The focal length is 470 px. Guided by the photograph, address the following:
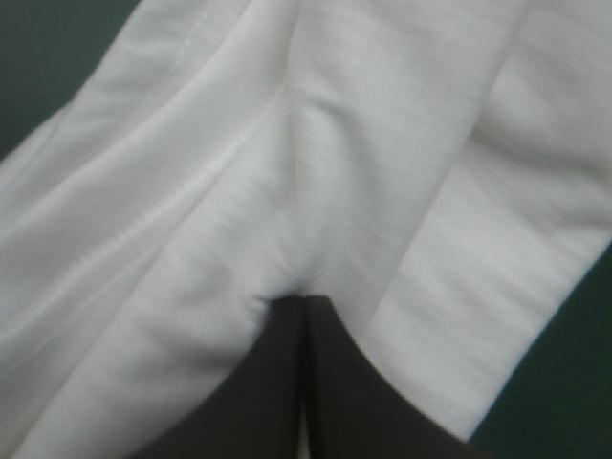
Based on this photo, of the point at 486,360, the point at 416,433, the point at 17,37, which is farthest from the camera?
the point at 486,360

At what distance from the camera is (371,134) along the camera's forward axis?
0.12m

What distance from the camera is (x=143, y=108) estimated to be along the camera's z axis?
0.358ft

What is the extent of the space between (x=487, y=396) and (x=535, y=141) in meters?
0.07

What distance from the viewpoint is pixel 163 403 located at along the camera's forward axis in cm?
11.0

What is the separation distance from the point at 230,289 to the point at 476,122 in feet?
0.26

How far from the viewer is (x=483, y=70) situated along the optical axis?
0.13 m

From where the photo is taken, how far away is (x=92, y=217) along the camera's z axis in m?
0.11

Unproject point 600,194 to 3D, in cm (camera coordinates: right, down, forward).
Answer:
(8.5, -0.3, 13.6)

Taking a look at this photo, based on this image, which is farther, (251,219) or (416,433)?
(251,219)

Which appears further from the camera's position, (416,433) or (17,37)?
(17,37)

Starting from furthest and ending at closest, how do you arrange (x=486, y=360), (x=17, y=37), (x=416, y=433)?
(x=486, y=360)
(x=17, y=37)
(x=416, y=433)

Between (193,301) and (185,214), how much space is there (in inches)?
0.82

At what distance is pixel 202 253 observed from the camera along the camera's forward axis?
11.0 centimetres

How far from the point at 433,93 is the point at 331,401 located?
84 mm

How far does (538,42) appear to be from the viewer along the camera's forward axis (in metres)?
0.13

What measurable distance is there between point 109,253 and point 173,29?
0.05m

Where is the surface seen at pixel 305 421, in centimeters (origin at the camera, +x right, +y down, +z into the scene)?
(0.1, 4.8, 10.7)

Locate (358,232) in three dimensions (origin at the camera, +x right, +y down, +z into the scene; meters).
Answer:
(0.014, 0.007, 0.121)

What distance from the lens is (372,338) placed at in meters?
0.12

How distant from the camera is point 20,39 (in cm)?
9.7

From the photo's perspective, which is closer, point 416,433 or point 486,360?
point 416,433

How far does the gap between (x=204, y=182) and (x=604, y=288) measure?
0.415 feet
